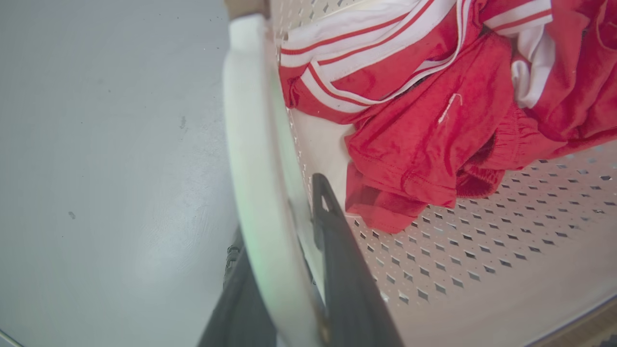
Distance of the spot at (121, 193) from the lens in centimetres? Digits only.
Answer: 38.4
How much distance separates the camera from the spot at (450, 197) in centimetres? Digits only.
Answer: 23.0
Is the separation between the spot at (103, 168) and the camera under 20 centimetres?
Answer: no
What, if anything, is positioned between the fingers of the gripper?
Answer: The pale rim of a container.
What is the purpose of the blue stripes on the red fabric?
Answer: The stripes are white, not blue.
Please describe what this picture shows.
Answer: The picture shows a dark gripper at the rim of a pale, perforated container holding red and white fabric items, beside a plain grey surface.
Camera distance of the floor at pixel (97, 145) in centimetres? Digits only.
Answer: 38.1
